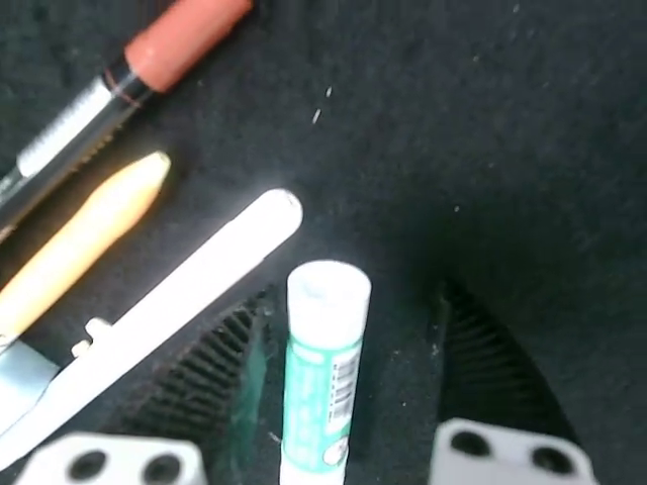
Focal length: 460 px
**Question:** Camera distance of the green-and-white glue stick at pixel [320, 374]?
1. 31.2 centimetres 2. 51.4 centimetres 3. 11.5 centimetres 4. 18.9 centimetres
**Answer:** 3

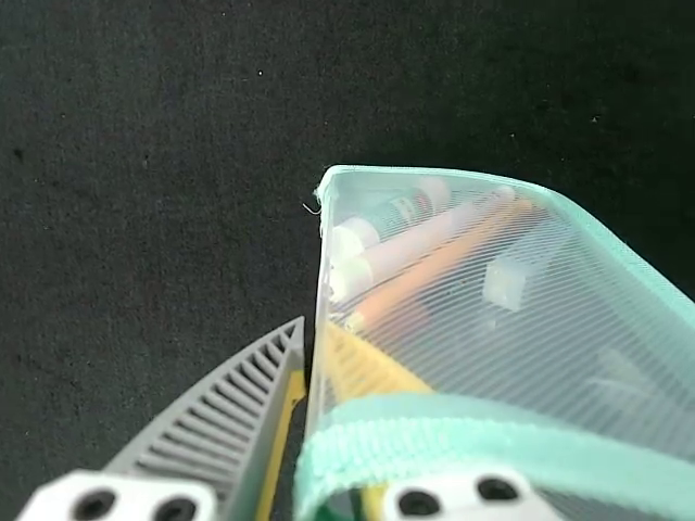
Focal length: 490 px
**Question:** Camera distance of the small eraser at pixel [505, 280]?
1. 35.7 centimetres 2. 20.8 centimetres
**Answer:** 2

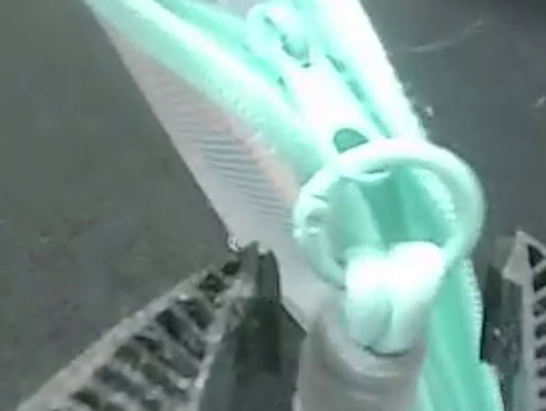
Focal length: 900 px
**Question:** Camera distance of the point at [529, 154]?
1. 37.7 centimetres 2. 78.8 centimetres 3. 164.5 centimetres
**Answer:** 1

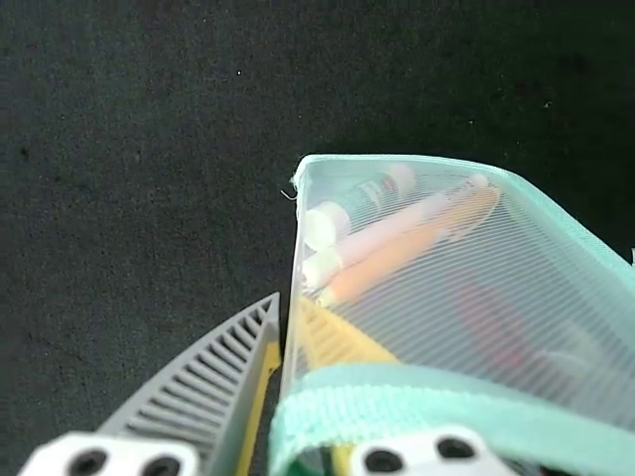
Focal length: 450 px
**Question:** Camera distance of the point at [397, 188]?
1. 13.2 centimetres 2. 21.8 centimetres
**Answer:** 2

